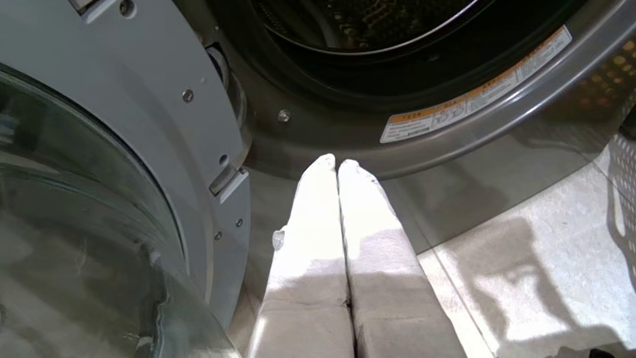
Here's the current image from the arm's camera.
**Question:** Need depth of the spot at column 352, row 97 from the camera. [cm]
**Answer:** Approximately 47.0 centimeters.

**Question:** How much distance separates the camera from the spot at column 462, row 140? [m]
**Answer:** Approximately 0.541 meters.

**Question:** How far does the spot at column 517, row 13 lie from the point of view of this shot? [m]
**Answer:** Approximately 0.518 meters.

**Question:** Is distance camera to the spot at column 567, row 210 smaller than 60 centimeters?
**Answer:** No.

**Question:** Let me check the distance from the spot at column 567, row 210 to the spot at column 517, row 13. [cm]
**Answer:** Approximately 41.5 centimeters.

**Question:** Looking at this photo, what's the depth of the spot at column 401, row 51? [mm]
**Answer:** Approximately 531 millimeters.

